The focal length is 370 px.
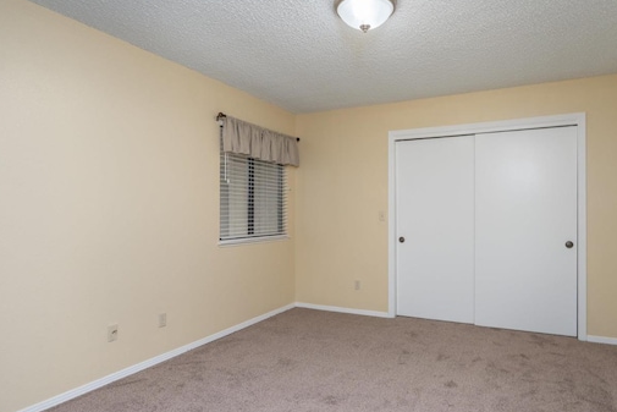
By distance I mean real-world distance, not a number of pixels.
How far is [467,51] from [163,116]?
249 cm

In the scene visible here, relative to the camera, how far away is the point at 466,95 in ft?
12.5

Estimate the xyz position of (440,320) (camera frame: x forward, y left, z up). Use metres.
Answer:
(3.98, -1.47, -1.27)

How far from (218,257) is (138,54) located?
1841 mm

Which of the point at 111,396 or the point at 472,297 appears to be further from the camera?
the point at 472,297

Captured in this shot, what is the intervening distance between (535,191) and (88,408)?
4.03 metres

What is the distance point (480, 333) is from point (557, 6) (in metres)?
2.84

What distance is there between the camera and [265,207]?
4.38 m

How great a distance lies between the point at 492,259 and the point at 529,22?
7.47ft

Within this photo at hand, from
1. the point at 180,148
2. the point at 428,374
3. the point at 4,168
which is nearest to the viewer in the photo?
the point at 4,168

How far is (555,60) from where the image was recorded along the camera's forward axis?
114 inches

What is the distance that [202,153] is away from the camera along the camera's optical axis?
11.5 feet

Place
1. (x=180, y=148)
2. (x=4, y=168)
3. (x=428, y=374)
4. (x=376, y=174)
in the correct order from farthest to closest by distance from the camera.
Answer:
(x=376, y=174) → (x=180, y=148) → (x=428, y=374) → (x=4, y=168)

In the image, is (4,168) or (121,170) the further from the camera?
(121,170)

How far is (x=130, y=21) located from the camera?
2.56 meters

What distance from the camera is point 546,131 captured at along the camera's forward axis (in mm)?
3481

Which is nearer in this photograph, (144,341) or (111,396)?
(111,396)

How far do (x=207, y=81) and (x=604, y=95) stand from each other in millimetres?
3674

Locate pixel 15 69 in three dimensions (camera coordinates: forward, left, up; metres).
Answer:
(2.31, 1.69, 0.79)

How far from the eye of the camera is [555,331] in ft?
11.2

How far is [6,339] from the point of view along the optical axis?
2.23m

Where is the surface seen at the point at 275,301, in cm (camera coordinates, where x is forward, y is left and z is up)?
(443, 38, -114)

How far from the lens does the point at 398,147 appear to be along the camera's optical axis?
423 centimetres
